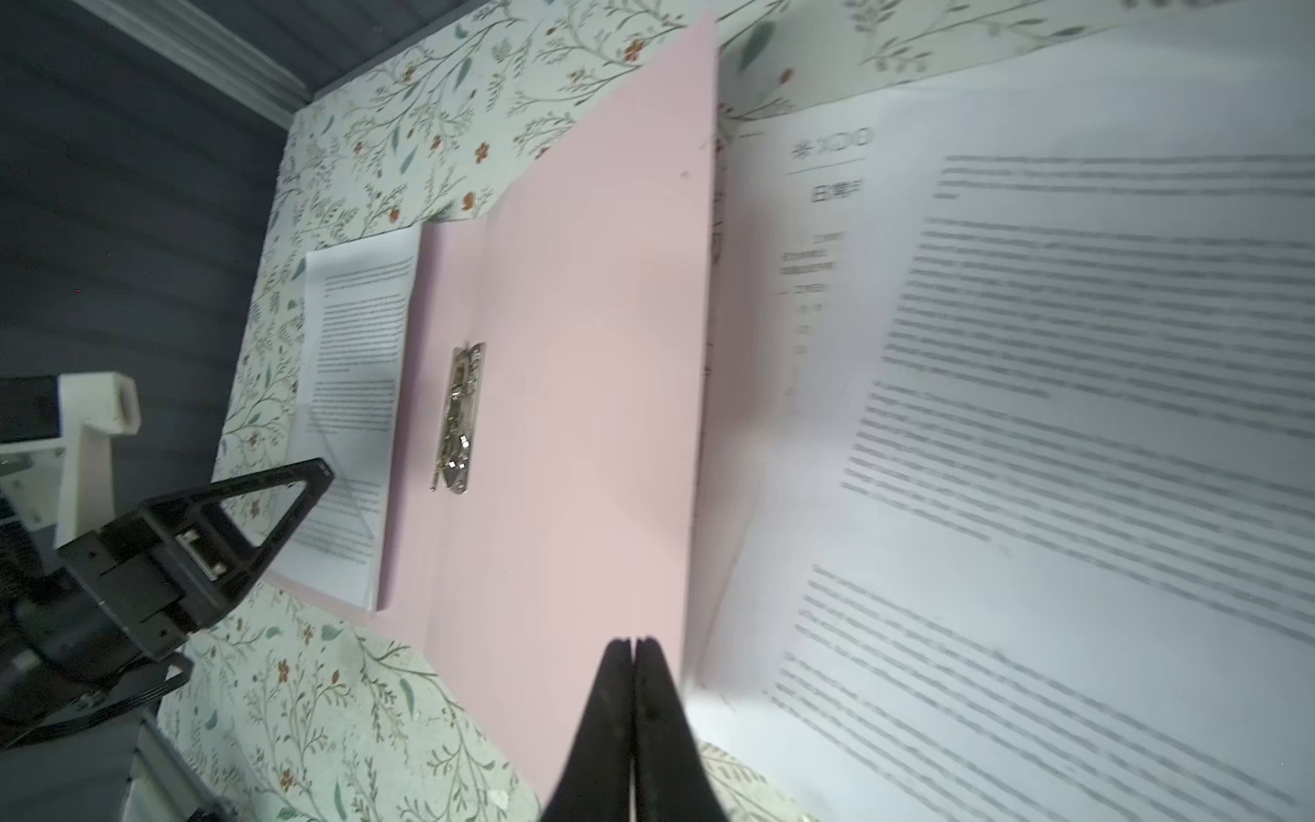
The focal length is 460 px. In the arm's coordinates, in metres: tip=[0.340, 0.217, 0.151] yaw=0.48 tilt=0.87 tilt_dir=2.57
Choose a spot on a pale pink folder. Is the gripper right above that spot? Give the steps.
Pale pink folder: at (583, 357)
Spot straight below the gripper: (783, 589)
Gap right in the picture ~ -0.092 m
Gap up in the picture ~ 0.112 m
Picture right, in the arm's axes = (cos(yaw), sin(yaw)) = (cos(0.48), sin(0.48)) = (0.887, 0.462)
Picture up, in the arm's axes = (-sin(yaw), cos(yaw)) = (-0.462, 0.887)
Move = gap right * picture right + gap up * picture up = -0.092 * (0.887, 0.462) + 0.112 * (-0.462, 0.887) = (-0.133, 0.057) m
Goal = tip + move = (0.340, 0.217) + (-0.133, 0.057) = (0.207, 0.274) m
Length of the move = sqrt((-0.133)**2 + 0.057**2) = 0.145 m
Lined up (within 0.02 m)? 0.145 >= 0.02, so no
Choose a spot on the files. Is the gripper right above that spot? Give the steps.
Files: at (357, 320)
Spot straight below the gripper: (783, 589)
Gap right in the picture ~ -0.375 m
Gap up in the picture ~ 0.207 m
Picture right, in the arm's axes = (cos(yaw), sin(yaw)) = (cos(0.48), sin(0.48)) = (0.887, 0.462)
Picture up, in the arm's axes = (-sin(yaw), cos(yaw)) = (-0.462, 0.887)
Move = gap right * picture right + gap up * picture up = -0.375 * (0.887, 0.462) + 0.207 * (-0.462, 0.887) = (-0.428, 0.010) m
Goal = tip + move = (0.340, 0.217) + (-0.428, 0.010) = (-0.088, 0.227) m
Length of the move = sqrt((-0.428)**2 + 0.010**2) = 0.428 m
Lined up (within 0.02 m)? 0.428 >= 0.02, so no
